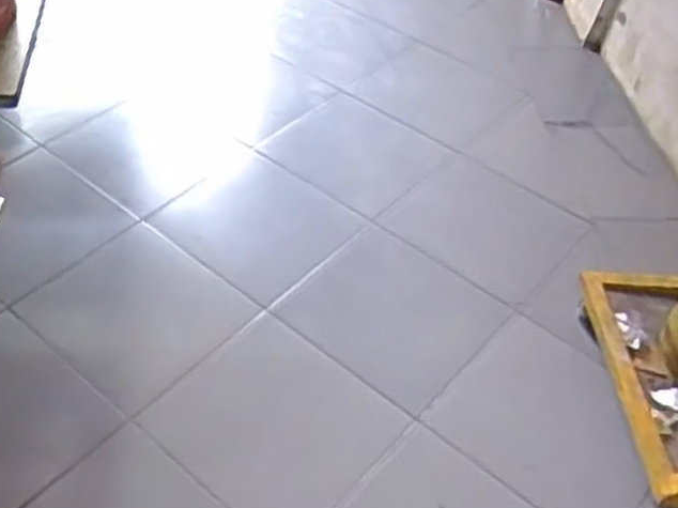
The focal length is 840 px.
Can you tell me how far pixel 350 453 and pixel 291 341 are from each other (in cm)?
27.8

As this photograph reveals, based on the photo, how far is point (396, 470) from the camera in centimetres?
164.4

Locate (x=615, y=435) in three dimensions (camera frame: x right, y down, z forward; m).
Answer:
(0.530, 0.351, 1.754)

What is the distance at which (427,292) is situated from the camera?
195.3 centimetres

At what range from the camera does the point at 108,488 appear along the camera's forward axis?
150.1cm

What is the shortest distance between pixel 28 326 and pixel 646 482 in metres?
1.245

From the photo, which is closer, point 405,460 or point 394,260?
point 405,460

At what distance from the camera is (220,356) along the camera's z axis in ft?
5.812

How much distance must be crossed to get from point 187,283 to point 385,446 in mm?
563

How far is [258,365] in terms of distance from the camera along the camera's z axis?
1.764 m

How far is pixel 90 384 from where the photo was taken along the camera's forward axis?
1.683 m

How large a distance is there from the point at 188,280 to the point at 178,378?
0.262 m

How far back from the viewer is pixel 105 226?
1.973 m

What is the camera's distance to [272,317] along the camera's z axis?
1.849 metres

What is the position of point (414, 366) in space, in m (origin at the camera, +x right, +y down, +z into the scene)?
(0.152, 0.232, 1.809)

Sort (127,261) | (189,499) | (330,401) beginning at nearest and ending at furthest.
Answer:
(189,499) → (330,401) → (127,261)

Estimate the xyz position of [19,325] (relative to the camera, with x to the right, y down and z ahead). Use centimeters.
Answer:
(-67.4, 15.3, 172.0)

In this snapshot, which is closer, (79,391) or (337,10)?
(79,391)

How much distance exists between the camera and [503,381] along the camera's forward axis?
182.6 centimetres

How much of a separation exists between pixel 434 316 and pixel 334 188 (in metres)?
0.414

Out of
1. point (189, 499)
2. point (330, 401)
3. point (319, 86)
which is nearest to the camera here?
point (189, 499)

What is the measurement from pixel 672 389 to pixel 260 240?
0.899 meters

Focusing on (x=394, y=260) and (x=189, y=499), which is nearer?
(x=189, y=499)
